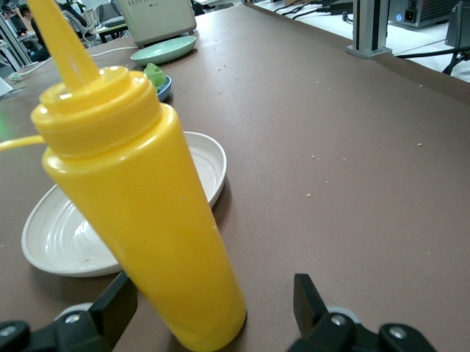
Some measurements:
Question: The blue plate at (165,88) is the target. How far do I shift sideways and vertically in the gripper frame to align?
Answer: Left by 11 centimeters, up by 18 centimeters

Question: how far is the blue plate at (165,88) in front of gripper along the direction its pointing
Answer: Roughly 36 centimeters

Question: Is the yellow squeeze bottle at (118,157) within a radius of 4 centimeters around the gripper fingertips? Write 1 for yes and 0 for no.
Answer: 0

